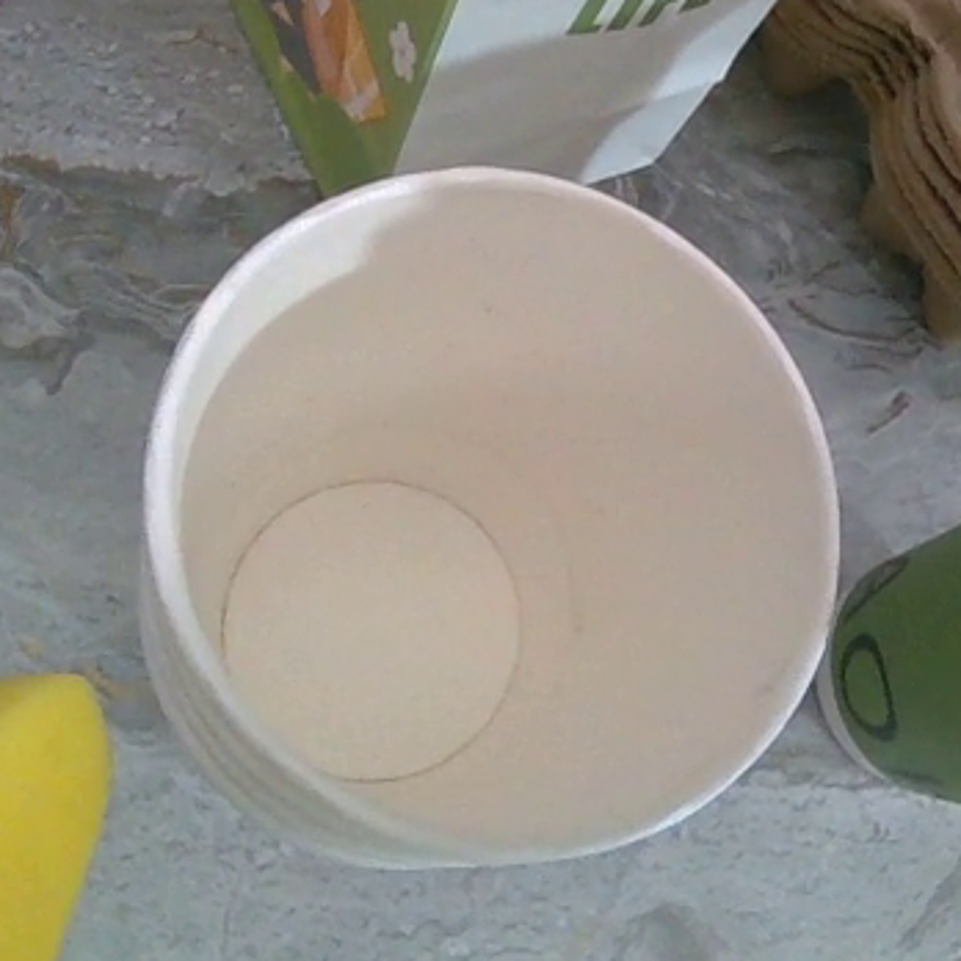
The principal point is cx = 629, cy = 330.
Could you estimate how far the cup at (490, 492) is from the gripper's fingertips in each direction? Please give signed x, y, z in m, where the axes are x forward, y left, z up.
(0.138, 0.031, 0.000)

